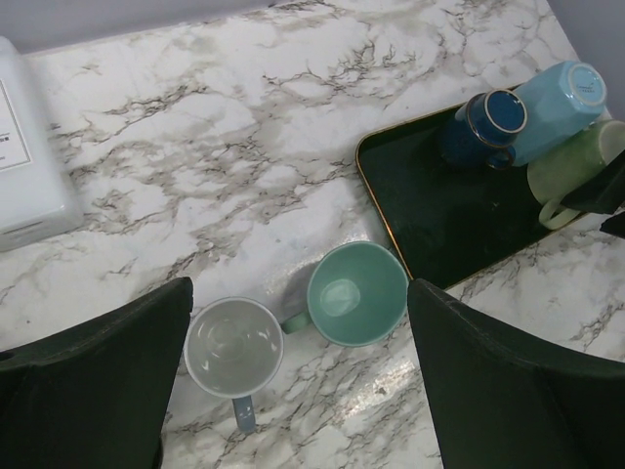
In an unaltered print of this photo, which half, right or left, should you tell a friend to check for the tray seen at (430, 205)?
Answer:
right
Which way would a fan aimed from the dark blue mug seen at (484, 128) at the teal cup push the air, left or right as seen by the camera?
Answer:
left
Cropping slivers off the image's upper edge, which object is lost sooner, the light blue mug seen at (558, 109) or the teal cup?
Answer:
the light blue mug
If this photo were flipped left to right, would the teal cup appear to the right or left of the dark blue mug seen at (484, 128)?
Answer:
right
